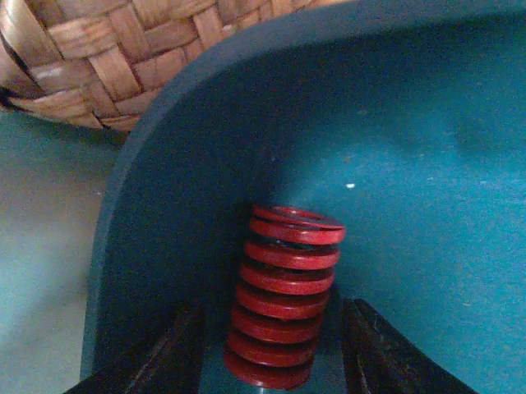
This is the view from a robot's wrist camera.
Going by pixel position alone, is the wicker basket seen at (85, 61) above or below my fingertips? Above.
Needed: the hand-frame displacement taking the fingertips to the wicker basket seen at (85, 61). Left by 4.1 centimetres / up by 6.9 centimetres / forward by 0.4 centimetres.
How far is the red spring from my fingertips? ~1.4 centimetres.
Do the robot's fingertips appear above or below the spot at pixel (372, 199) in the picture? Below.
